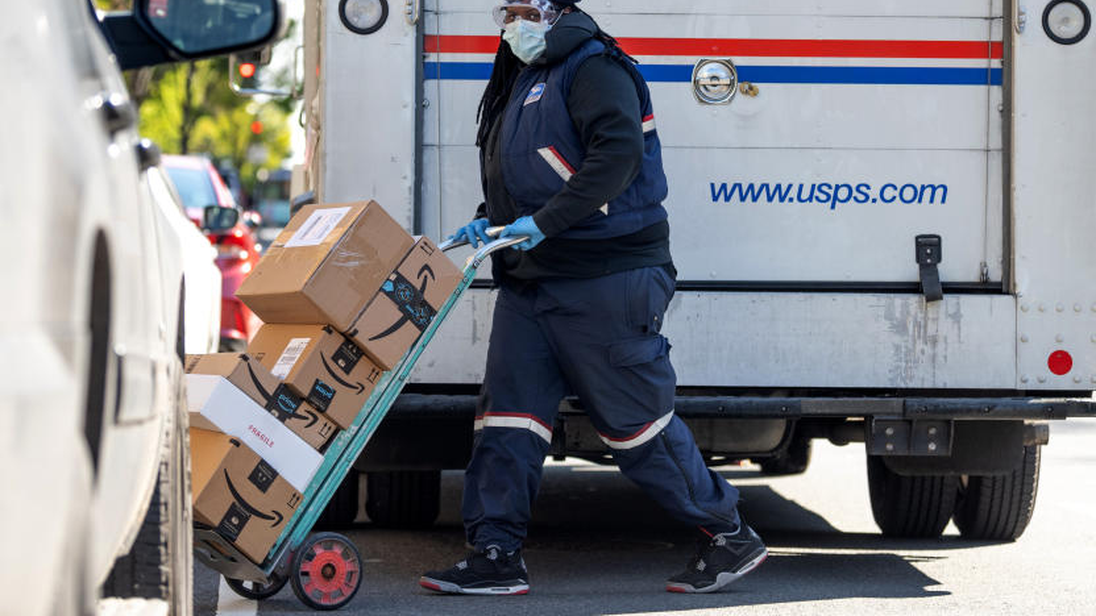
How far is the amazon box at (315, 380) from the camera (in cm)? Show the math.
Opposite edges: (263, 324), (365, 403)
Actual size ≈ 36.3 cm
Size in pixels = √((365 − 263)² + (403 − 324)²) = 129 px
Focal length ≈ 3860 px
Distance from the camera = focal length × actual size ÷ size in pixels = 3860 × 36.3 ÷ 129 = 1086.2 cm
